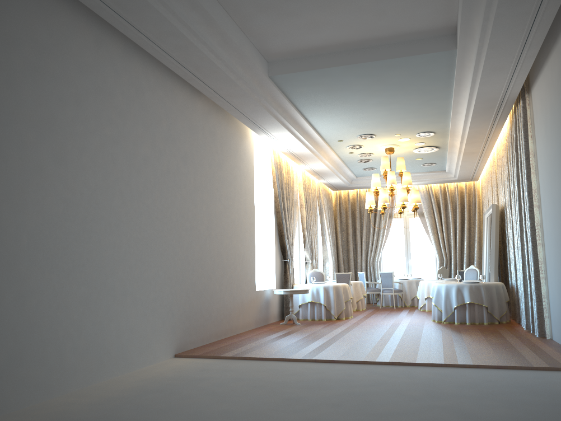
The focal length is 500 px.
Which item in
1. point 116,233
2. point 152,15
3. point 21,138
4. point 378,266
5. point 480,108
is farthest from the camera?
point 378,266

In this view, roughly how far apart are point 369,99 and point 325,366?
17.0ft

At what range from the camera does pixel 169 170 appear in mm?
7319

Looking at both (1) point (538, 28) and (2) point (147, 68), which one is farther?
(2) point (147, 68)

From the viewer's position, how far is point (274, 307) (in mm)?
11609

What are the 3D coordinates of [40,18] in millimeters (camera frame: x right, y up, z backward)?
(-2428, 1936, -5011)

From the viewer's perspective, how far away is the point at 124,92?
6.33 meters

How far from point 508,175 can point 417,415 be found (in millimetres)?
7941

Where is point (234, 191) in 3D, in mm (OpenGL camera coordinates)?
(-892, 367, -9702)

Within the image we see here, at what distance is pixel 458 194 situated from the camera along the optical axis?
1688 centimetres

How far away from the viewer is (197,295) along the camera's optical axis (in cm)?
795

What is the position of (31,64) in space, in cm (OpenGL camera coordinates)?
(-244, 143, -486)

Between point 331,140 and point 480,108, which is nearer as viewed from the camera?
point 480,108

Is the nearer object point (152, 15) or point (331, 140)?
point (152, 15)

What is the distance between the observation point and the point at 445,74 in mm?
8145

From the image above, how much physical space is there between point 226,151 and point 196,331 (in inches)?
135

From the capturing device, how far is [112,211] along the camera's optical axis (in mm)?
5960

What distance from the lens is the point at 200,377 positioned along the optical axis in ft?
18.9

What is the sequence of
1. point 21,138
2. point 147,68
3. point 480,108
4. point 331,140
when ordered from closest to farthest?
point 21,138, point 147,68, point 480,108, point 331,140

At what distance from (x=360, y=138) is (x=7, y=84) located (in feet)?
28.1

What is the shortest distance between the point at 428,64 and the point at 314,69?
5.82 feet

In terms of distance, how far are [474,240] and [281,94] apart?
10737 mm

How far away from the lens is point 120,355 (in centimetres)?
596
